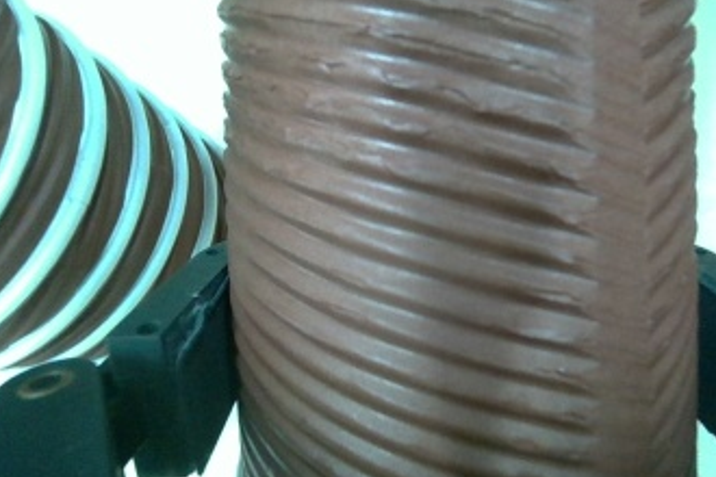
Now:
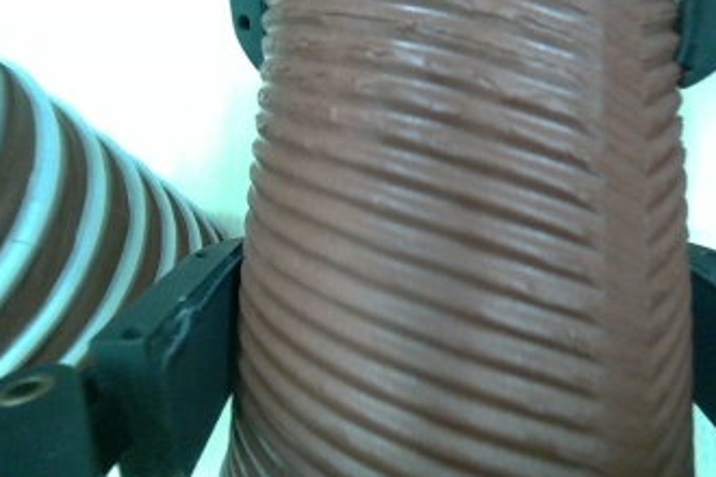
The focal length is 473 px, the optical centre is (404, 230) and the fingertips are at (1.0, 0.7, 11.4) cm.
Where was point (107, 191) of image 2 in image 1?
[151, 148]
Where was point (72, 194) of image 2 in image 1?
[119, 151]
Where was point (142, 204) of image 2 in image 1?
[184, 160]
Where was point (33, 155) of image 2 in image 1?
[82, 114]
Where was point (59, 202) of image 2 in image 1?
[108, 161]
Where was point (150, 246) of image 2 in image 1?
[192, 200]
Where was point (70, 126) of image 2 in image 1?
[113, 83]
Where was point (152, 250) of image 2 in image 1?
[195, 204]
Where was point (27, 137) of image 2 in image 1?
[73, 95]
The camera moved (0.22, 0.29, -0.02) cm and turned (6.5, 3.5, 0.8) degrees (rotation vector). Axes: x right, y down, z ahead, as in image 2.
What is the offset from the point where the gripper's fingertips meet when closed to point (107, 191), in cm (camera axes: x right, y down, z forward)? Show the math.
Match in image 1: (151, 148)
Lens distortion: small
Corrected for the turn = (151, 148) rotated by (-6.5, -3.5, -0.8) degrees = (115, 204)
Shift in y = 204 - 191 = 13 px
Pixels from centre = 204 - 230 = -26 px
Depth = (focal length * move down - pixels from centre * move ahead) / shift = (473 * 0.29 - (-26) * (-0.02)) / 13 = (137.17 - 0.52) / 13 = 136.65 / 13 = 10.5 cm
Right of the camera = (x - centre x) * depth / focal length = (107 - 404) * 10.5 / 473 = -6.6 cm
Down from the camera = (y - centre y) * depth / focal length = (191 - 230) * 10.5 / 473 = -0.9 cm
Offset = (right, down, depth) - fingertips = (-6.6, -0.9, 10.5) - (1.0, 0.7, 11.4) = (-7.6, -1.6, -0.9) cm
If I closed now, would that point be between the fingertips? no
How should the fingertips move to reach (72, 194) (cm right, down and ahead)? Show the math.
Match in image 1: (119, 151)
Lens distortion: small
Corrected for the turn = (119, 151) rotated by (-6.5, -3.5, -0.8) degrees = (81, 208)
Shift in y = 208 - 194 = 14 px
Pixels from centre = 208 - 230 = -22 px
Depth = (focal length * move down - pixels from centre * move ahead) / shift = (473 * 0.29 - (-22) * (-0.02)) / 14 = (137.17 - 0.44) / 14 = 136.73 / 14 = 9.8 cm
Right of the camera = (x - centre x) * depth / focal length = (72 - 404) * 9.8 / 473 = -6.9 cm
Down from the camera = (y - centre y) * depth / focal length = (194 - 230) * 9.8 / 473 = -0.7 cm
Offset = (right, down, depth) - fingertips = (-6.9, -0.7, 9.8) - (1.0, 0.7, 11.4) = (-7.9, -1.4, -1.6) cm
If I closed now, would that point be between the fingertips? no
